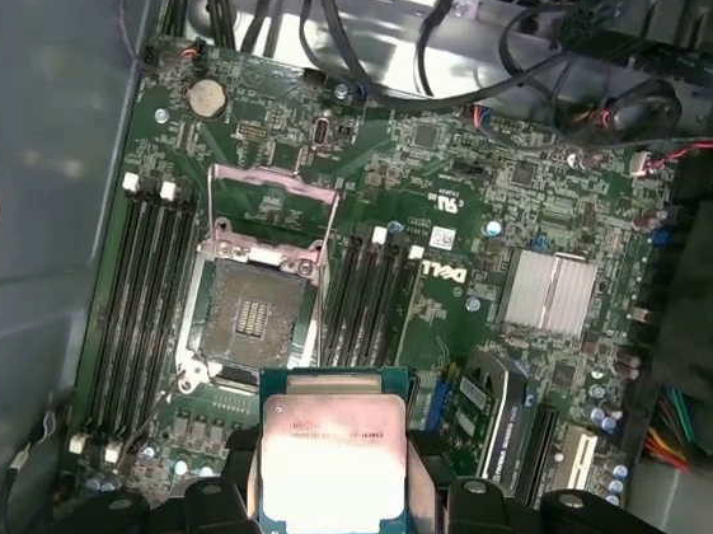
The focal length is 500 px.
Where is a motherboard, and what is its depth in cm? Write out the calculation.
Pixel: (300, 224)
Edge pixels: (102, 261), (632, 347)
Size in the image = sqrt((632 - 102)**2 + (347 - 261)**2) = 537 px
True size ~ 31.0 cm
Depth = focal length * true size / size in the image = 500 * 31.0 / 537 = 28.9 cm
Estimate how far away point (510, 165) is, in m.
0.283
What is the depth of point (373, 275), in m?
0.284
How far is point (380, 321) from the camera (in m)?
0.286
